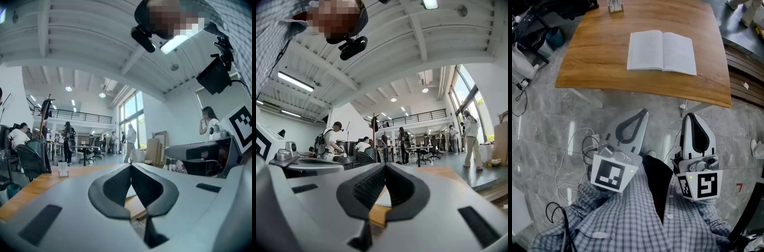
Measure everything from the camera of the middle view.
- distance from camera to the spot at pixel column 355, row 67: 5.1 feet
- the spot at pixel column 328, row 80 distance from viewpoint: 5.8 feet
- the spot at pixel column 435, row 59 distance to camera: 3.6 feet
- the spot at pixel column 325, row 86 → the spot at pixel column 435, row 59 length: 9.9 feet
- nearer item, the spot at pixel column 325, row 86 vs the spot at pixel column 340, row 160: the spot at pixel column 340, row 160
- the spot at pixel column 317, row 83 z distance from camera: 4.6 feet
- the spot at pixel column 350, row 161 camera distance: 5.9 feet
